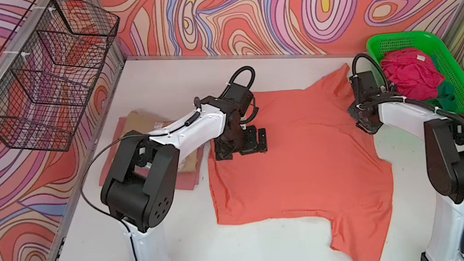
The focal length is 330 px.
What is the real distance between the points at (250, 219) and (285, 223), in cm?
8.9
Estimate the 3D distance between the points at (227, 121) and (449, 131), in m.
0.414
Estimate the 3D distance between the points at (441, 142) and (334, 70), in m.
0.679
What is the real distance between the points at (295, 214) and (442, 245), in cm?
34.7
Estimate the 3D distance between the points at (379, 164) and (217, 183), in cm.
45.8
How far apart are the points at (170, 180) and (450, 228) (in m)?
0.492
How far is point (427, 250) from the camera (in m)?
0.673
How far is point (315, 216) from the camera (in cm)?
85.2
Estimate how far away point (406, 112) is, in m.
0.668
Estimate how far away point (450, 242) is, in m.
0.603
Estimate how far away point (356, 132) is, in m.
1.025
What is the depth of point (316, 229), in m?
0.849
